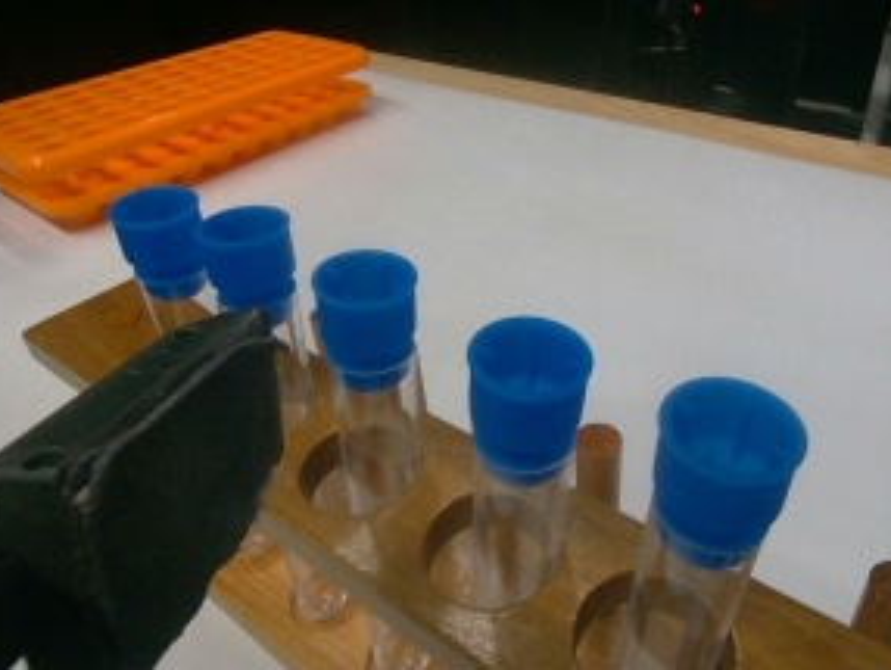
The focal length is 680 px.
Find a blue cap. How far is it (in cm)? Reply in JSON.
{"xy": [528, 353], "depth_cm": 9.1}
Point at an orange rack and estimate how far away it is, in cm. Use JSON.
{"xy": [169, 119], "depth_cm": 40.6}
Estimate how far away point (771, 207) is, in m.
0.379
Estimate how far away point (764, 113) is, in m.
1.820
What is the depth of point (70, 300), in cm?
33.2
